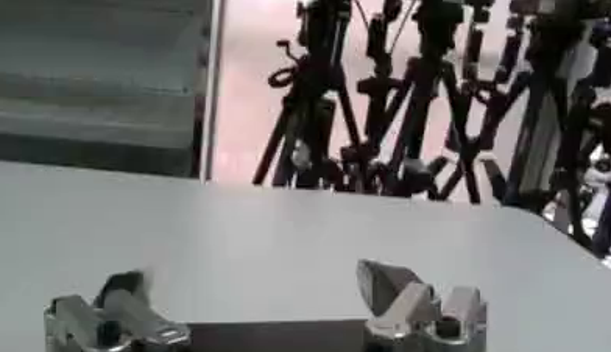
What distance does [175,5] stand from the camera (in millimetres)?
1273

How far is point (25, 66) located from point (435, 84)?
102.9 centimetres

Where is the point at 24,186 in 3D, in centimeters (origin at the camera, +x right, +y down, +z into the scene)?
(-28.5, 1.0, 49.4)

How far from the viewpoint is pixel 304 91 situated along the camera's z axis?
1125 millimetres

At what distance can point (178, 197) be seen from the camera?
52.6 centimetres

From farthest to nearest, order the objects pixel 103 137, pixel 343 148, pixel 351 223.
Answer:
pixel 343 148 → pixel 103 137 → pixel 351 223

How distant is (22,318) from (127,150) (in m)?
1.095

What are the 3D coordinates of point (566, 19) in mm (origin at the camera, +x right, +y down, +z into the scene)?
(561, -340, 1174)

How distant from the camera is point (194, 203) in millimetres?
518

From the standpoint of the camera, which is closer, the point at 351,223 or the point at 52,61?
the point at 351,223

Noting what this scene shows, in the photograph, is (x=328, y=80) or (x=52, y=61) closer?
(x=328, y=80)

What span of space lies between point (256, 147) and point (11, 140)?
0.658m

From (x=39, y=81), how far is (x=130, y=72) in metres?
0.230

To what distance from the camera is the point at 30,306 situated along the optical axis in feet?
1.036

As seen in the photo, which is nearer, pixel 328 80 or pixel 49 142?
pixel 328 80

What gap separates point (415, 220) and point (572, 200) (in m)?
0.815

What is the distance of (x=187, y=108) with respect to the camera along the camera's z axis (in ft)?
3.934

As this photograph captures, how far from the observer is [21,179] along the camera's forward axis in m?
0.506

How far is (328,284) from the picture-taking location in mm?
403

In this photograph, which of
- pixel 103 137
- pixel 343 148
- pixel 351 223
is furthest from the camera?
pixel 343 148

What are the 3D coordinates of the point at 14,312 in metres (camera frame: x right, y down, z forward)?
(-0.183, 0.086, 0.306)

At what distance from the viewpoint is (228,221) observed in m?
0.483

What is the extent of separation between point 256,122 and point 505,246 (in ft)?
3.221
